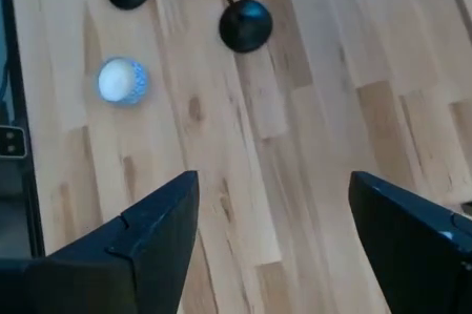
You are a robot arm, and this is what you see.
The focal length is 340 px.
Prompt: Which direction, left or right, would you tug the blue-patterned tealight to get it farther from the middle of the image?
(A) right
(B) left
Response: (B) left

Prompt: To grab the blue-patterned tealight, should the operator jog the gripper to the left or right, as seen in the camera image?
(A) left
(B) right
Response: (A) left

